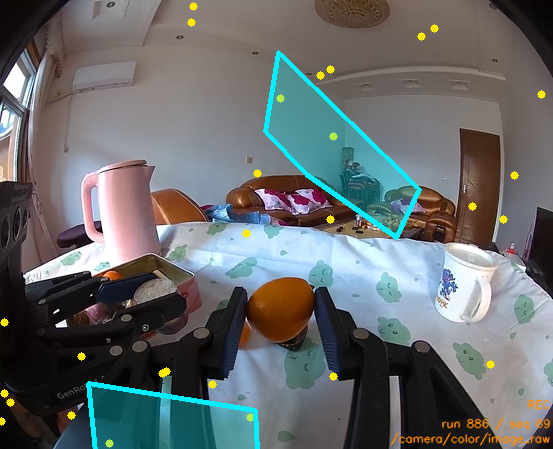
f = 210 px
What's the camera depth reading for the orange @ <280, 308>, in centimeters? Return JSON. {"answer_cm": 10.6}
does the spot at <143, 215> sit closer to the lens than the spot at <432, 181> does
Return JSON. {"answer": true}
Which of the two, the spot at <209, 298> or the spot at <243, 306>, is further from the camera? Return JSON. {"answer": "spot at <209, 298>"}
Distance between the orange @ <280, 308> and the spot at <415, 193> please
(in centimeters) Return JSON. {"answer_cm": 389.7}
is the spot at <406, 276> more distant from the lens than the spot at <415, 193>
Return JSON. {"answer": false}
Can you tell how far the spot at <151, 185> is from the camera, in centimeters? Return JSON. {"answer_cm": 213.2}
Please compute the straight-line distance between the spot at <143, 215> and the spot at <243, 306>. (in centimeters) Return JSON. {"answer_cm": 39.0}
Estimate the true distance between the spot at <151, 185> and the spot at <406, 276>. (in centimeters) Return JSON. {"answer_cm": 260.2}
